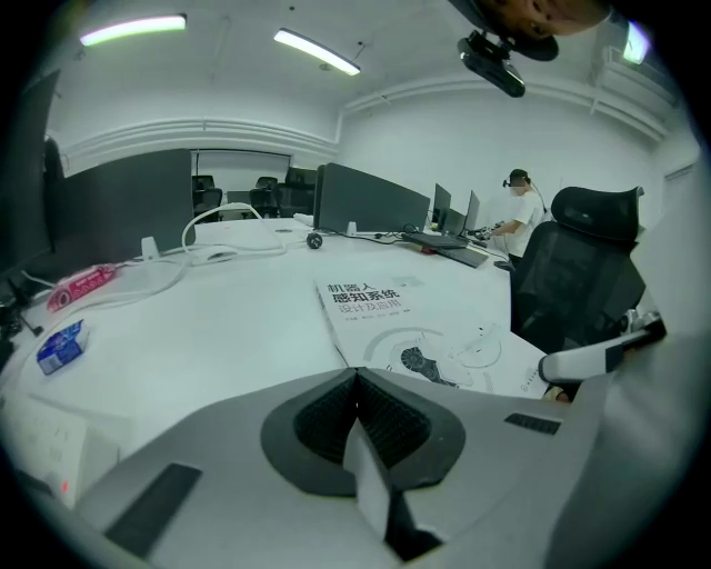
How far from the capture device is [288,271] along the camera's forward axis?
0.946ft

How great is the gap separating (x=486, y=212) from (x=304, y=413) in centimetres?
248.5

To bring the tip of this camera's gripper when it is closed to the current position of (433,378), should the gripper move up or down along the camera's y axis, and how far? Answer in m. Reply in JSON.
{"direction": "down", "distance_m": 0.019}

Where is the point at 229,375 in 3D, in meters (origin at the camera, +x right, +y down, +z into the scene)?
(-0.098, 0.070, 0.105)

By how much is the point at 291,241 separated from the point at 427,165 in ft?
8.259

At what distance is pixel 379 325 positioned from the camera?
0.170m

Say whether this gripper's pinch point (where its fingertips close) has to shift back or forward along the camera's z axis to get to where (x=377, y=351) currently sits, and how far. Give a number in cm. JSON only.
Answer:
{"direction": "forward", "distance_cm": 2.7}

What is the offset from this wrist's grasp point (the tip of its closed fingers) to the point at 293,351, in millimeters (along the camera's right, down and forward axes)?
(-62, 5, 29)

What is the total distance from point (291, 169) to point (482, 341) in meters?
1.520

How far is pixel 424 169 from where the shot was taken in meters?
2.024

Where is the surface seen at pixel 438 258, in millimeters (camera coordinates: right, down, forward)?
(296, -99, 550)

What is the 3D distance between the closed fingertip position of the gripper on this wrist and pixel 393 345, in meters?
0.045

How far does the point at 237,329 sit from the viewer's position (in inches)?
5.88

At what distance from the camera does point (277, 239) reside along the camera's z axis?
1.549ft

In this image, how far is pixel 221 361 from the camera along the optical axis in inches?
4.46

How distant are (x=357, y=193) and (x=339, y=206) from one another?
0.093 m

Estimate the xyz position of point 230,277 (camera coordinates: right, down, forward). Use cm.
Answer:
(-20.5, -1.5, 24.2)

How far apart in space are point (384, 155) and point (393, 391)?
128.19 inches

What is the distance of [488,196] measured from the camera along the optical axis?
5.187 ft

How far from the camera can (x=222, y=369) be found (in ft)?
0.353

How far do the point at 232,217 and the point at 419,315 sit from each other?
10.125 feet

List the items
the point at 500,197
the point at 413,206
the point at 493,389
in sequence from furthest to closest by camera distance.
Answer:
the point at 500,197, the point at 413,206, the point at 493,389

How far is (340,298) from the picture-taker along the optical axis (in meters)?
0.208

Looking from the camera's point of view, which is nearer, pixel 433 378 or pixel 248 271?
pixel 433 378

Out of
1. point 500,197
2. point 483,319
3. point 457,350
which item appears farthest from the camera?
point 500,197

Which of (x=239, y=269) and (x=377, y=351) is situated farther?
(x=239, y=269)

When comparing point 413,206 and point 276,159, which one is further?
point 276,159
